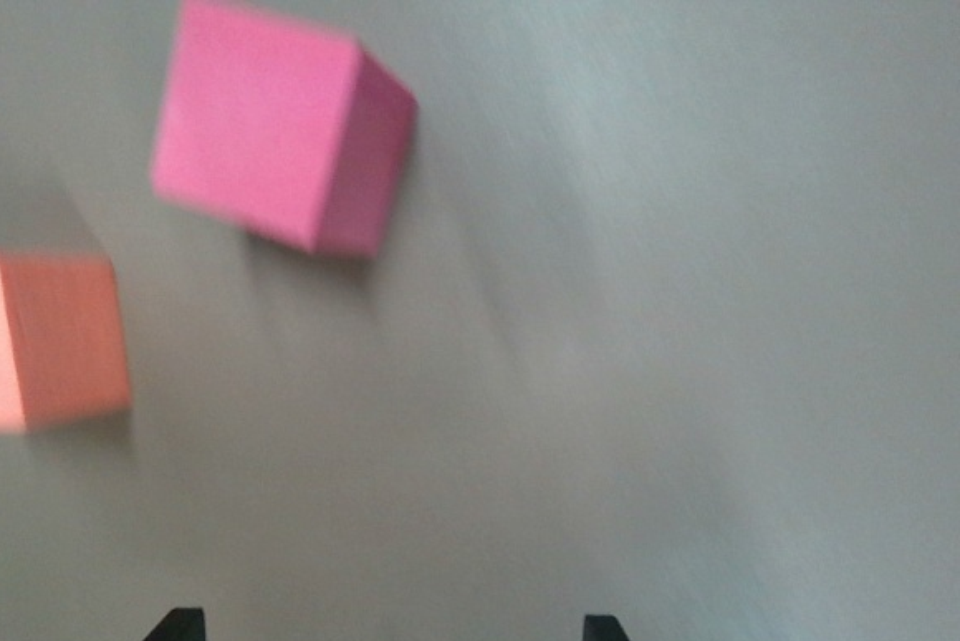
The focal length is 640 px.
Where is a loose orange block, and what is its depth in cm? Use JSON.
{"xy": [9, 340], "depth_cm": 23.2}
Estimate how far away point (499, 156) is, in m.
0.237
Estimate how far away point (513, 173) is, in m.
0.237
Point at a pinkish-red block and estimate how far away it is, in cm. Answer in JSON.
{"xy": [278, 125], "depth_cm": 19.4}
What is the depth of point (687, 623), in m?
0.251
